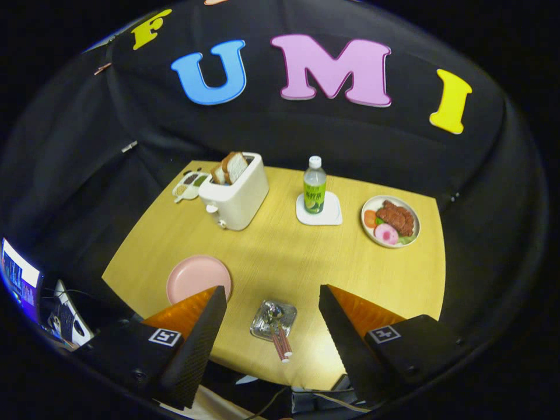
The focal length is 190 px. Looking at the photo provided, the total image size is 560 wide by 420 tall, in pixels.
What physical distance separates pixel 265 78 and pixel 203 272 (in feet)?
2.244

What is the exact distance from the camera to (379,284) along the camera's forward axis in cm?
39.4

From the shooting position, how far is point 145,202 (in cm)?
101.1

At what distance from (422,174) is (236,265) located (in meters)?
0.731

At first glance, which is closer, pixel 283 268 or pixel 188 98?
pixel 283 268

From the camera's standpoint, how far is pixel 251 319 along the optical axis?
378mm

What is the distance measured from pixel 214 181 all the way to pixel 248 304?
1.285 ft

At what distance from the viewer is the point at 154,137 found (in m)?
0.812

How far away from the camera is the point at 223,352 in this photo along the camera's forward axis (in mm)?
311

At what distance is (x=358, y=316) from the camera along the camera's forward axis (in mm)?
91

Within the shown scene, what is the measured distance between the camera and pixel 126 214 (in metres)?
0.894

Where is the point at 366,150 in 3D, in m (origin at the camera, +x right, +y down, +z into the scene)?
(0.293, -0.234, 0.573)

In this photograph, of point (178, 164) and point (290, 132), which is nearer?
point (290, 132)

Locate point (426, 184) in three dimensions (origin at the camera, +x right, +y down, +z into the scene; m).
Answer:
(0.571, -0.123, 0.581)

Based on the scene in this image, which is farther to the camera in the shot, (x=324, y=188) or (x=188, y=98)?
(x=188, y=98)

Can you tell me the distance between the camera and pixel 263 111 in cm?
56.7

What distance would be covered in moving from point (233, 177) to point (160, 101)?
2.068 ft

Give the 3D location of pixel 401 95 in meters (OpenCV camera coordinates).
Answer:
(0.345, -0.373, 0.358)

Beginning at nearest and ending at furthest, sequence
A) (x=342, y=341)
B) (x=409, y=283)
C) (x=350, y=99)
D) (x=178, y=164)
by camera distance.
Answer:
(x=342, y=341)
(x=409, y=283)
(x=350, y=99)
(x=178, y=164)

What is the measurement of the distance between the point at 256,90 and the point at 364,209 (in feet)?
1.789

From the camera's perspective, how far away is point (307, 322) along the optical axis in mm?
358

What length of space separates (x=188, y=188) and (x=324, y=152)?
0.568 metres

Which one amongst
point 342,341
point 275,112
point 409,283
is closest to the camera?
point 342,341
